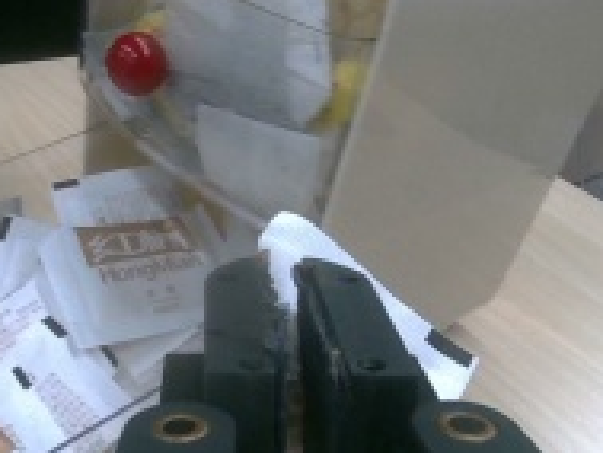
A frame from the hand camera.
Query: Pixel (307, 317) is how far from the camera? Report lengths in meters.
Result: 0.094 m
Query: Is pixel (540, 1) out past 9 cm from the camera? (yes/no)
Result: Yes
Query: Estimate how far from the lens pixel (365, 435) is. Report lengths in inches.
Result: 3.0 in
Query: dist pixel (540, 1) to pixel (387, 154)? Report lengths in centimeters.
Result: 6.1 cm
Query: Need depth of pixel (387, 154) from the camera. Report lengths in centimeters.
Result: 19.3 cm
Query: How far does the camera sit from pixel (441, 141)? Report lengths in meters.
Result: 0.212 m
